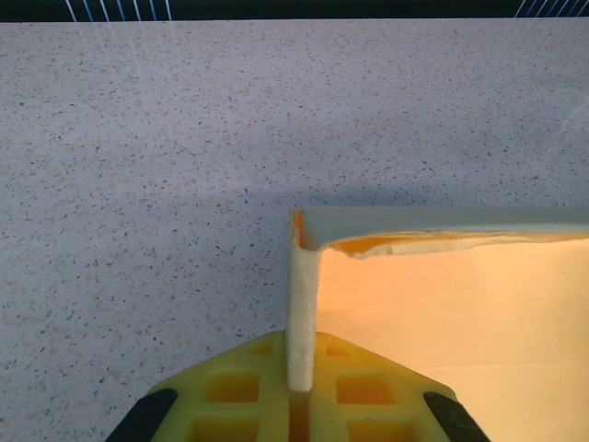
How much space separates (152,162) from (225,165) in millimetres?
63

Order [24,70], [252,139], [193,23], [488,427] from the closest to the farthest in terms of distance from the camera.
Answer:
[488,427]
[252,139]
[24,70]
[193,23]

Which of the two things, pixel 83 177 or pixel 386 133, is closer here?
pixel 83 177

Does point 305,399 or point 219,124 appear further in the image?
point 219,124

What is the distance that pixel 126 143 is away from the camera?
31.9 centimetres

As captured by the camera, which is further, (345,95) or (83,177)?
(345,95)

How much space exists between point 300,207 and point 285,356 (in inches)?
8.87

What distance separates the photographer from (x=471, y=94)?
404 mm

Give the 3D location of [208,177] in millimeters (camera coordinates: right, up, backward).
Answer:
(-73, 37, -306)

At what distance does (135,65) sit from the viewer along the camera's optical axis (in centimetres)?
37.8

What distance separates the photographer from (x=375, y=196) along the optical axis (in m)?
0.311

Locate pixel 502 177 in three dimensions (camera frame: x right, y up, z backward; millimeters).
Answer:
(197, 41, -337)

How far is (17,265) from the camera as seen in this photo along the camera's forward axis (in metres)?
0.249

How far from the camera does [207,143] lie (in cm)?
32.7

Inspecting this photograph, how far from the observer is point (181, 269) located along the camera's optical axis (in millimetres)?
259

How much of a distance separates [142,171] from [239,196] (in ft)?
0.285

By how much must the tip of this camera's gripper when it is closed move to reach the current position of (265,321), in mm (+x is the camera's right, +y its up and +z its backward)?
(-21, -35, -150)

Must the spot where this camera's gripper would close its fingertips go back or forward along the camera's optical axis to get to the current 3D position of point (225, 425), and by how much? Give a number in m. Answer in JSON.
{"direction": "back", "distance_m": 0.035}

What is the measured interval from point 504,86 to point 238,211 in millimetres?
354

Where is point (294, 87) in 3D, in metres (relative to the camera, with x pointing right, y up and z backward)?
(0.001, 0.142, -0.382)

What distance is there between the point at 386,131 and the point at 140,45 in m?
0.289

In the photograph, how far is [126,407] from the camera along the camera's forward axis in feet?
0.684

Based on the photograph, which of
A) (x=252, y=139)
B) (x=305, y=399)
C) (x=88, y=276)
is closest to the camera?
(x=305, y=399)

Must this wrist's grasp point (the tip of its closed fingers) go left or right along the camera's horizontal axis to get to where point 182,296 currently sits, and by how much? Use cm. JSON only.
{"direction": "left", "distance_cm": 7.9}

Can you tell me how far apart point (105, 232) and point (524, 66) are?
50.8 cm

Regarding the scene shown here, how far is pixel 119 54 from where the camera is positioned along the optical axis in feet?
1.266

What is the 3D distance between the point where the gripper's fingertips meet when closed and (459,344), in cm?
8.4
